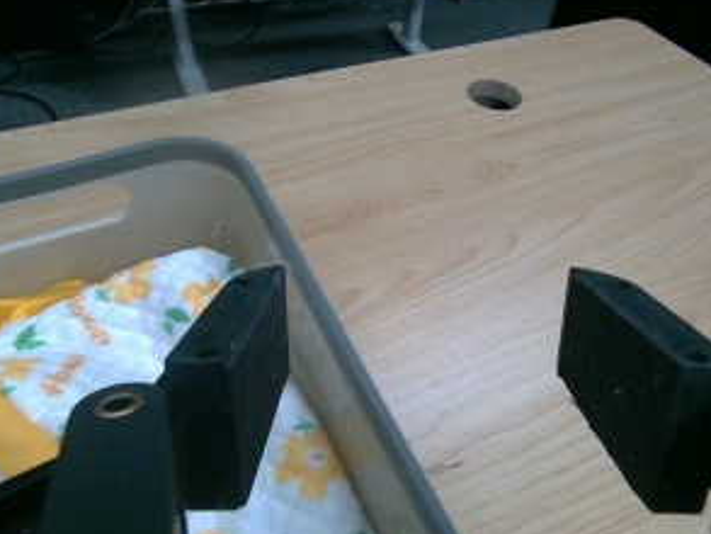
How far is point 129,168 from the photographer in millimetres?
256

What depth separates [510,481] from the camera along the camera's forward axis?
0.805 feet

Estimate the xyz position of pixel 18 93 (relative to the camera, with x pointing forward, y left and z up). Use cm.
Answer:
(149.4, 93.1, 47.9)

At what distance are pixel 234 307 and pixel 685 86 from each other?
56.0cm

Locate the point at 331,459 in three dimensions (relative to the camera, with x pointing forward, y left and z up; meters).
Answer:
(0.217, 0.010, -0.080)

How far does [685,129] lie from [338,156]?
1.005 ft

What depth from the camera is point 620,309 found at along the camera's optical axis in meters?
0.08

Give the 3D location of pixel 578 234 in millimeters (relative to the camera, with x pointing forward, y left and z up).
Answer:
(357, -154, 22)

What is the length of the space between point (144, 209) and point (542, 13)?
2.24 metres

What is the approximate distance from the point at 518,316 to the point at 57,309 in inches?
9.56

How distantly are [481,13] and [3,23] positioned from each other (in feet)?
5.28

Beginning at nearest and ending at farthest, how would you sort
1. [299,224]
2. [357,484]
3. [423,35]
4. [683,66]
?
[357,484]
[299,224]
[683,66]
[423,35]

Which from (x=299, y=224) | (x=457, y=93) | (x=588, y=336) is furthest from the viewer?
(x=457, y=93)

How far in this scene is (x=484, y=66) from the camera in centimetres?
49.6

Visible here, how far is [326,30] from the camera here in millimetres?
1869

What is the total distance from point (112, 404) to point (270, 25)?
200.3 cm

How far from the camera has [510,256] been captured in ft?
1.12

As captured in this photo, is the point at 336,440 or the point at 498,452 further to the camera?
the point at 498,452

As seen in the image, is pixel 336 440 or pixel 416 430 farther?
pixel 416 430

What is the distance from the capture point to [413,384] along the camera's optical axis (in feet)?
0.91

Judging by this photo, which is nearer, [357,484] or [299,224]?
[357,484]

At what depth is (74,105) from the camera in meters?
1.49

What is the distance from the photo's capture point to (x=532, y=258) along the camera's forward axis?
340mm
